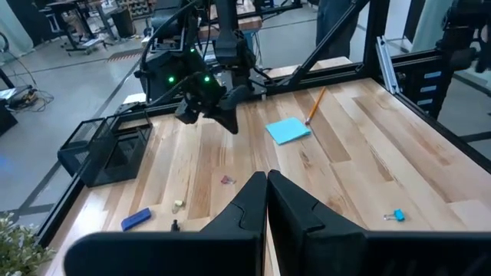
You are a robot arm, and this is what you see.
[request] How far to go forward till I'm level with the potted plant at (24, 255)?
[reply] The potted plant at (24, 255) is 10.0 centimeters ahead.
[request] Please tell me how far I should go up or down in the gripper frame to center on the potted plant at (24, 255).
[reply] It's 14.2 centimeters down in the gripper's frame.
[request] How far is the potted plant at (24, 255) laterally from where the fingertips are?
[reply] 23.8 centimeters to the left.
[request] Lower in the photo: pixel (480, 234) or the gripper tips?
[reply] Pixel (480, 234) is lower in the photo.
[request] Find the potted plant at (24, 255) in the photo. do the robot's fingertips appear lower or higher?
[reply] In the photo, the robot's fingertips appear higher than the potted plant at (24, 255).
